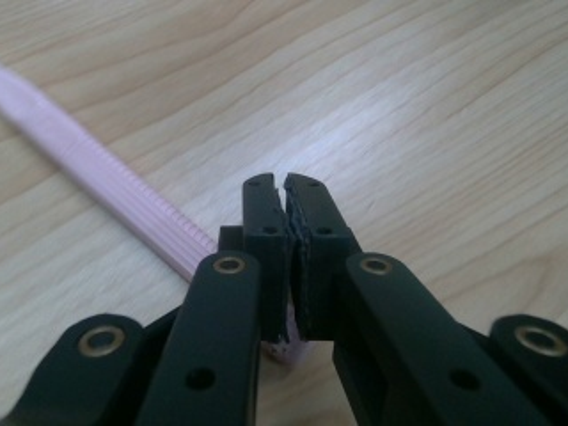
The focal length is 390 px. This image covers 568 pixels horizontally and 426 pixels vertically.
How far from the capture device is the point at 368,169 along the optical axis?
125mm

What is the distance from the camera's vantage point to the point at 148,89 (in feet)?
0.398

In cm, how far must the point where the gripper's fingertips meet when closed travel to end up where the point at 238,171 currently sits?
2.2

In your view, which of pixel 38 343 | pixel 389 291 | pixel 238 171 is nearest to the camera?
pixel 389 291

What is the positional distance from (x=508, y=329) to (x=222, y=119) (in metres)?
0.094

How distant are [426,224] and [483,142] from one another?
3.8 centimetres

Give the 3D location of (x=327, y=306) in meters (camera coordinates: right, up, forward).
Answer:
(0.009, -0.020, 0.082)

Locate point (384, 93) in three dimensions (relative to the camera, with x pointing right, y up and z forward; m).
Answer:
(0.034, 0.041, 0.135)

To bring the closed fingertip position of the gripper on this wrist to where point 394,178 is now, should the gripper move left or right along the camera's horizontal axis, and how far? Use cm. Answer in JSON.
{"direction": "right", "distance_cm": 3.3}

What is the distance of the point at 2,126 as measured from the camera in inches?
4.33

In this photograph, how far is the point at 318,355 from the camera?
0.102 metres

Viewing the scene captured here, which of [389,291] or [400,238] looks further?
[400,238]

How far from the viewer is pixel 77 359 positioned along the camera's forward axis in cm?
5.4

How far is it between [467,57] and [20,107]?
0.505 feet

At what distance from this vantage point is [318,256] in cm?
8.0

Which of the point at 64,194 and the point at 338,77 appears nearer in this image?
the point at 64,194

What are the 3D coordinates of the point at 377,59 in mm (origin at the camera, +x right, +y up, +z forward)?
(33, 54, 139)

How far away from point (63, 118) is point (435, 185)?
4.66 inches

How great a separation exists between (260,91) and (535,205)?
0.318 feet

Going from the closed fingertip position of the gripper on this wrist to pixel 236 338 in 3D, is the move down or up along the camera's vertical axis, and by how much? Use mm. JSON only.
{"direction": "down", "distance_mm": 17}

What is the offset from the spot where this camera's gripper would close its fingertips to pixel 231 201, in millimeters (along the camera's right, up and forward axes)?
(-17, 5, 2)

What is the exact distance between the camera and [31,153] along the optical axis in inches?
4.29

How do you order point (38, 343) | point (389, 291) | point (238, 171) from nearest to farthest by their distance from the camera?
point (389, 291) → point (38, 343) → point (238, 171)

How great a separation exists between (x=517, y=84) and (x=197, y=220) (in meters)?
0.125

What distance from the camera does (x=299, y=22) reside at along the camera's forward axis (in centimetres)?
13.9

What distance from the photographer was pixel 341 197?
0.120 metres

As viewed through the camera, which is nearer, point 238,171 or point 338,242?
point 338,242
